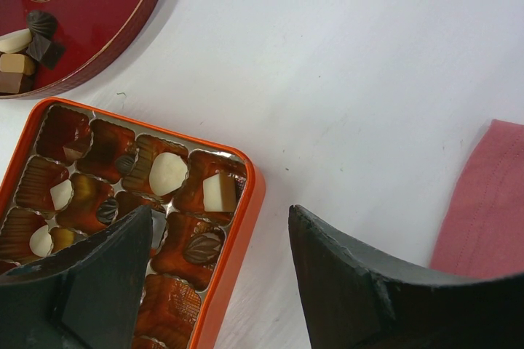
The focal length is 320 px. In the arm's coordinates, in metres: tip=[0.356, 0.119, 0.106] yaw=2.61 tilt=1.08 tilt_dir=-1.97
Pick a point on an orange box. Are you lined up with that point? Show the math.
Orange box: at (240, 228)
Going straight down, the gripper lands at: (239, 216)
Offset right in the picture ≈ -0.003 m
Offset up in the picture ≈ -0.009 m
Picture right, in the arm's axes = (cos(yaw), sin(yaw)) = (cos(2.61), sin(2.61)) = (-0.862, 0.507)
Picture up, in the arm's axes = (-sin(yaw), cos(yaw)) = (-0.507, -0.862)
Move = offset right × picture right + offset up × picture up = -0.003 × (-0.862, 0.507) + (-0.009) × (-0.507, -0.862) = (0.007, 0.006) m
Target = tip + move = (0.356, 0.119) + (0.007, 0.006) = (0.363, 0.125) m
Distance to move = √(0.007² + 0.006²) = 0.009 m
Lined up (within 0.02 m)? 0.009 < 0.02, so yes
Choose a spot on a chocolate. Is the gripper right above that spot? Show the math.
Chocolate: at (45, 50)
Going straight down, the gripper lands at: (239, 216)
Offset right in the picture ≈ -0.192 m
Offset up in the picture ≈ 0.161 m
Picture right, in the arm's axes = (cos(yaw), sin(yaw)) = (cos(2.61), sin(2.61)) = (-0.862, 0.507)
Picture up, in the arm's axes = (-sin(yaw), cos(yaw)) = (-0.507, -0.862)
Move = offset right × picture right + offset up × picture up = -0.192 × (-0.862, 0.507) + 0.161 × (-0.507, -0.862) = (0.084, -0.236) m
Target = tip + move = (0.356, 0.119) + (0.084, -0.236) = (0.440, -0.117) m
Distance to move = √(0.084² + (-0.236)²) = 0.251 m
Lined up (within 0.02 m)? 0.251 ≥ 0.02, so no
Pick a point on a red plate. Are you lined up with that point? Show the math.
Red plate: at (100, 23)
Going straight down, the gripper lands at: (239, 216)
Offset right in the picture ≈ -0.143 m
Offset up in the picture ≈ 0.190 m
Picture right, in the arm's axes = (cos(yaw), sin(yaw)) = (cos(2.61), sin(2.61)) = (-0.862, 0.507)
Picture up, in the arm's axes = (-sin(yaw), cos(yaw)) = (-0.507, -0.862)
Move = offset right × picture right + offset up × picture up = -0.143 × (-0.862, 0.507) + 0.190 × (-0.507, -0.862) = (0.027, -0.236) m
Target = tip + move = (0.356, 0.119) + (0.027, -0.236) = (0.383, -0.117) m
Distance to move = √(0.027² + (-0.236)²) = 0.238 m
Lined up (within 0.02 m)? 0.238 ≥ 0.02, so no
